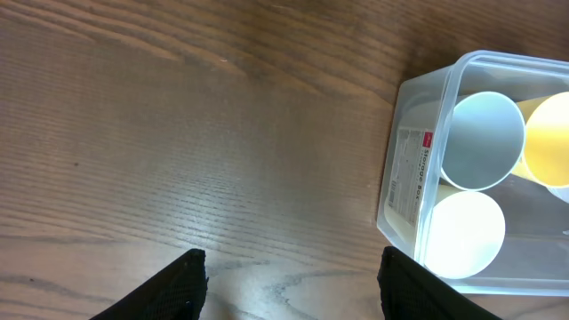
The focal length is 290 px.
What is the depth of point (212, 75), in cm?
27.0
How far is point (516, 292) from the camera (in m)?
0.25
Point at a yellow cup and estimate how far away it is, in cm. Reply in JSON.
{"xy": [542, 167], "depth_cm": 23.8}
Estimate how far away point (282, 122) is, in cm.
28.6
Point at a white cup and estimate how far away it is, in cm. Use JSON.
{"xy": [486, 133], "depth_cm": 24.5}
